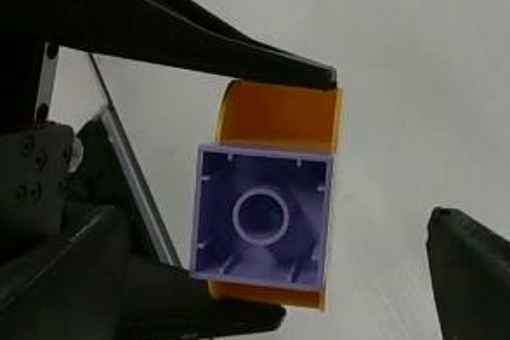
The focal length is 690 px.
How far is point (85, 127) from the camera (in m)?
0.57
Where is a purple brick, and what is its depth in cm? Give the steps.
Pixel: (264, 198)
Opposite edges: (255, 284), (266, 149)
Span in the image = √((266 − 255)² + (284 − 149)²) = 135 px
Actual span ≈ 3.2 cm
Distance from the camera = focal length × actual span ÷ span in the image = 690 × 3.2 ÷ 135 = 16.4 cm
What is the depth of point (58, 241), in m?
0.12
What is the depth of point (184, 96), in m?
0.52
